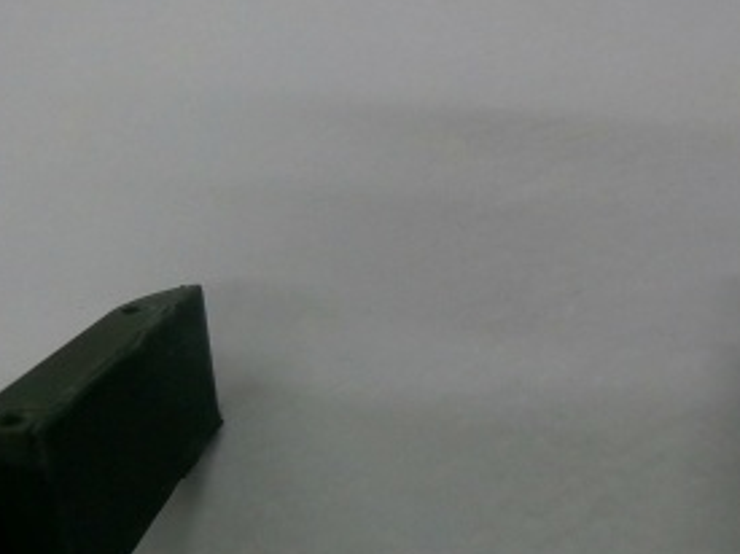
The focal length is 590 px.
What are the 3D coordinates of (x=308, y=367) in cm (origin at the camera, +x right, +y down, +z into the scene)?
(-1.2, 1.8, 12.0)

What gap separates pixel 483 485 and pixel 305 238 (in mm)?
63

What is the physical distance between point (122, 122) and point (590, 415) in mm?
127

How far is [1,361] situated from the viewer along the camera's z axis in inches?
4.38

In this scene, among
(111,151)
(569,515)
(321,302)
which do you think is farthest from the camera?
(111,151)

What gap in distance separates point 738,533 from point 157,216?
13.4 centimetres

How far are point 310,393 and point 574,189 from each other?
0.072 meters

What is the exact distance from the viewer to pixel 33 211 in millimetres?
143

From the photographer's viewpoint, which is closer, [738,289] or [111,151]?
[738,289]

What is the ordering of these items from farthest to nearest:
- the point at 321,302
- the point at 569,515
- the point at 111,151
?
the point at 111,151 > the point at 321,302 > the point at 569,515

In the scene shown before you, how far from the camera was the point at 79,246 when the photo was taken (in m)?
0.138

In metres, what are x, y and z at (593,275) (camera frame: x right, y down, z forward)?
(0.047, 0.000, 0.119)

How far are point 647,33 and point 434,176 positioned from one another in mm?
69

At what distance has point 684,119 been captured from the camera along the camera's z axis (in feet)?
0.424

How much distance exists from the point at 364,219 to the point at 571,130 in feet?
0.174

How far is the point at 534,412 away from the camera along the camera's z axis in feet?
0.362

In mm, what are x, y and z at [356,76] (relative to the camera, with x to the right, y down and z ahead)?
(-3, -50, 146)

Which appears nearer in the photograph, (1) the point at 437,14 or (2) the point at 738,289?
(2) the point at 738,289

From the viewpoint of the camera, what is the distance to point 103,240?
138 mm

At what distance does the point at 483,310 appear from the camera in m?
0.119

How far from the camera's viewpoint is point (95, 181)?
0.472 feet

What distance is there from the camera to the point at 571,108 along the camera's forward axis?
13.5 cm

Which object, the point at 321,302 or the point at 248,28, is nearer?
the point at 321,302
